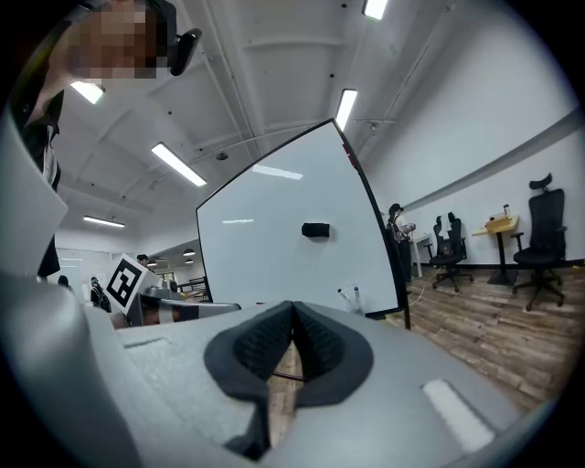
**Question:** Estimate, in the real 3D scene, the distance from point x=383, y=118 to the markers at x=347, y=297. (Unit: m)
Answer "not visible" if you can't see it.
**Answer:** about 3.37 m

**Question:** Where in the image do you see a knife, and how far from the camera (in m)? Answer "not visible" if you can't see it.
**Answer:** not visible

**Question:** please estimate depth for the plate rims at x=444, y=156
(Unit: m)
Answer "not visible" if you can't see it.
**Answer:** not visible

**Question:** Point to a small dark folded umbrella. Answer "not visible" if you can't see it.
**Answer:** not visible

